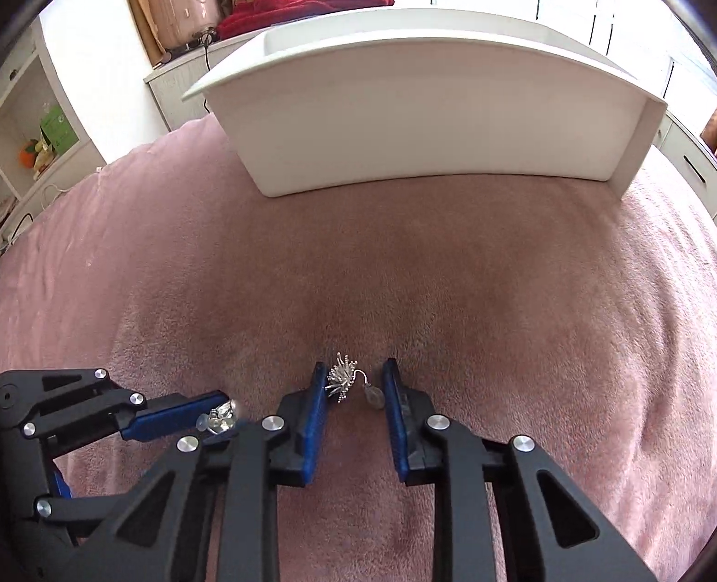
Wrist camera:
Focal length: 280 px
The range from the camera to the white organizer box at (431, 125) is 5.3 inches.
The estimated distance from the pink blanket at (518, 291) to the white organizer box at (431, 125) is 4.0 inches.
Out of the spot at pixel (549, 211) and the spiky silver earring at (341, 378), the one further from the camera is the spot at pixel (549, 211).
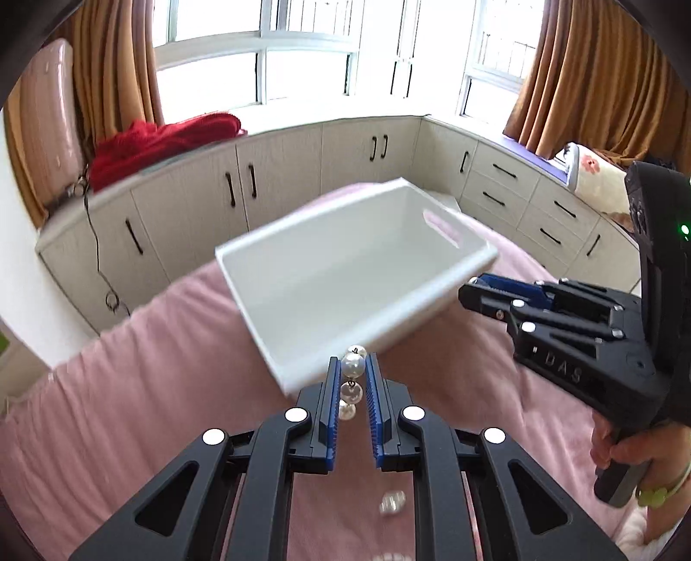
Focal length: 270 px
The range from the camera to the spot at pixel (230, 351) is 11.7 inches.
The estimated distance from the spot at pixel (415, 395) to the pearl earring at (352, 367) is 7.5 inches.
Out of the spot at pixel (498, 401) and the pearl earring at (352, 367), the one further from the camera is the spot at pixel (498, 401).
